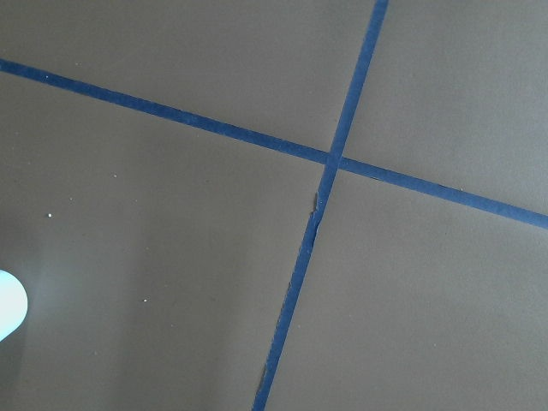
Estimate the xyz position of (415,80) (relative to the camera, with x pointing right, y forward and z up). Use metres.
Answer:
(0.111, 0.313, 0.098)

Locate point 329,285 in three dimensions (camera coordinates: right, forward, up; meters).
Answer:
(0.044, 0.325, -0.067)

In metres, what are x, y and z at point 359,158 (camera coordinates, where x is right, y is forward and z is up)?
(0.068, 0.318, 0.037)

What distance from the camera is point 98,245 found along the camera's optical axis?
1.090 ft

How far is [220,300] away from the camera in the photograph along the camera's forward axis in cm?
33.0

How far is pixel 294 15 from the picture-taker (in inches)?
12.39

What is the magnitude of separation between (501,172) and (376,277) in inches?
5.10

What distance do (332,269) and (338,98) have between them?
13.9 centimetres

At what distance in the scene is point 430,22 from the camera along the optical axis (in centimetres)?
31.0

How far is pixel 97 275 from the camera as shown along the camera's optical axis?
1.095ft

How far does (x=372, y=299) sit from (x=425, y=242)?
6.3 cm

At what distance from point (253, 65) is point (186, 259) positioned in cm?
16.7

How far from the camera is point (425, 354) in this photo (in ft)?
1.064

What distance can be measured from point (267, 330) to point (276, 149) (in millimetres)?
150

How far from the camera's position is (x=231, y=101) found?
32.1 centimetres

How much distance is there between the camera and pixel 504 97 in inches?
12.24

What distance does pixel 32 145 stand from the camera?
33.0 cm

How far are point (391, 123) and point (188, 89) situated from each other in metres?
0.166
